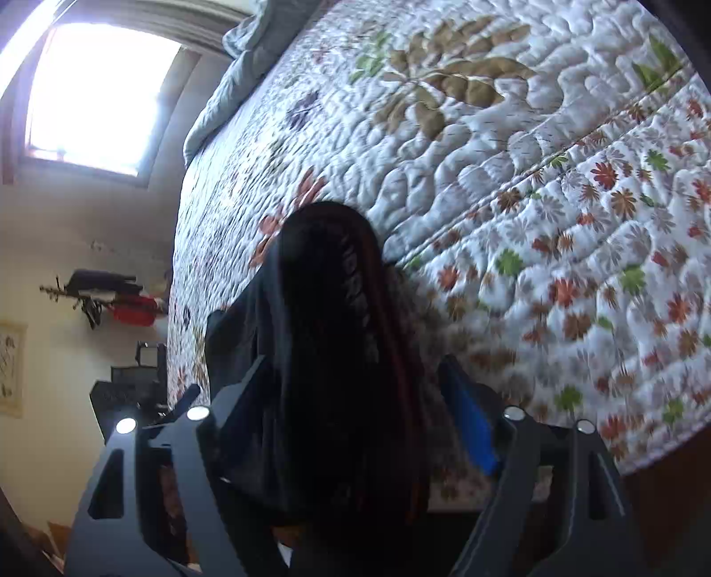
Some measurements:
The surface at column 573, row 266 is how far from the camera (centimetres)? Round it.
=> 9 cm
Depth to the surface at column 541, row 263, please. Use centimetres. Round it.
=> 10 cm
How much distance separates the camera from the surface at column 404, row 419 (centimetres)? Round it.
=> 11 cm
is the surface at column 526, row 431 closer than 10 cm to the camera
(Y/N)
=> Y
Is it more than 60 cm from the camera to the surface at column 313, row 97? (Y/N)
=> N
